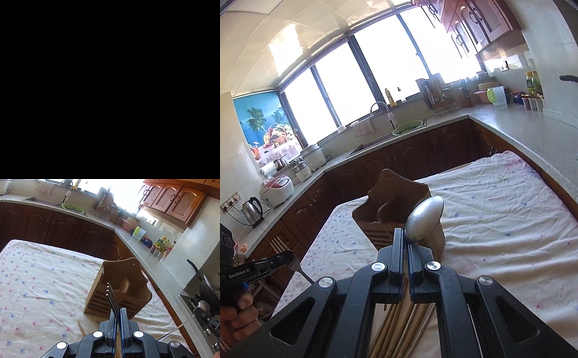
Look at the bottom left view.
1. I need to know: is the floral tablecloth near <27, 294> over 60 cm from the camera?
No
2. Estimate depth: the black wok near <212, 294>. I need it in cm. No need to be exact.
47 cm
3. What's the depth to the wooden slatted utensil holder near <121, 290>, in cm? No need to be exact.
30 cm
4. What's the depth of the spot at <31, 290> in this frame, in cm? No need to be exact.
28 cm
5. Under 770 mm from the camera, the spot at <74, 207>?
No
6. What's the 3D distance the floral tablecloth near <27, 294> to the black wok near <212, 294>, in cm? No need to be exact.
84 cm
